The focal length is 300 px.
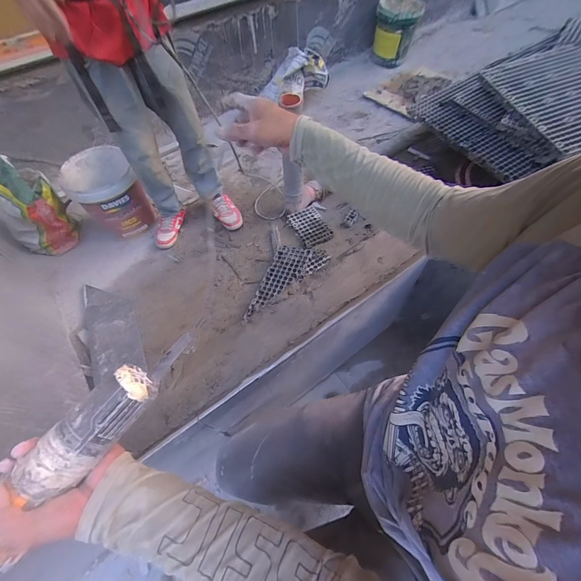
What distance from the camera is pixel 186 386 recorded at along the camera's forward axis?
0.54 meters

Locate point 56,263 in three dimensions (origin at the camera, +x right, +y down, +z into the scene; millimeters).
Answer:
(-1175, -136, 1523)

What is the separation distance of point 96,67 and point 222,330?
91.8 centimetres

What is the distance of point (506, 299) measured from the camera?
240 millimetres

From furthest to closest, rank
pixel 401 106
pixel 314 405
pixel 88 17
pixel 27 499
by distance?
pixel 401 106 > pixel 88 17 > pixel 314 405 > pixel 27 499

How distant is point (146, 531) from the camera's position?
29.5cm

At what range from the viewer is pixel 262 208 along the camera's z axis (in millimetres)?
1659

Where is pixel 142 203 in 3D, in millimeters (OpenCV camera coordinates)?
(-732, -427, 1498)

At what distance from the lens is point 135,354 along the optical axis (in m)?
1.17

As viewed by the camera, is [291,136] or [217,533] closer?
[217,533]

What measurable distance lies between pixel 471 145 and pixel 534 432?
1.47 meters

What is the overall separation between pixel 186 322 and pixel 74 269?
72.6 cm

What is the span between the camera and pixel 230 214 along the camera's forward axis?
60.66 inches

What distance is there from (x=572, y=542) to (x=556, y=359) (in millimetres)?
91

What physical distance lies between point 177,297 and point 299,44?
6.341ft

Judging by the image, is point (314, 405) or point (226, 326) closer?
point (314, 405)

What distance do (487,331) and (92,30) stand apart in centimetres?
113.6

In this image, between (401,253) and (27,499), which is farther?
(401,253)

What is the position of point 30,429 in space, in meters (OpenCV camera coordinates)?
(-0.661, 0.354, 0.772)

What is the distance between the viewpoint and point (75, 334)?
1.24 m

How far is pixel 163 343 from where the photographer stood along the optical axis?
1211mm

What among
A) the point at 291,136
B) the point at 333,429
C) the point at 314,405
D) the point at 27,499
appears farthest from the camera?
the point at 314,405

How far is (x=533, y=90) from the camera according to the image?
1228mm
